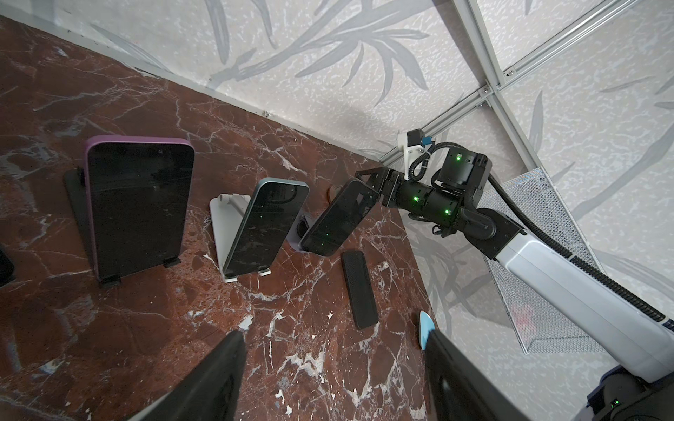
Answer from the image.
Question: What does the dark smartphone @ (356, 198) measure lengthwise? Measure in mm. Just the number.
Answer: 145

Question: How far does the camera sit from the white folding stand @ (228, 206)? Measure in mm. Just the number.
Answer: 359

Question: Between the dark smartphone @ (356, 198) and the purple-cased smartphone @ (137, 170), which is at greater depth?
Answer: dark smartphone

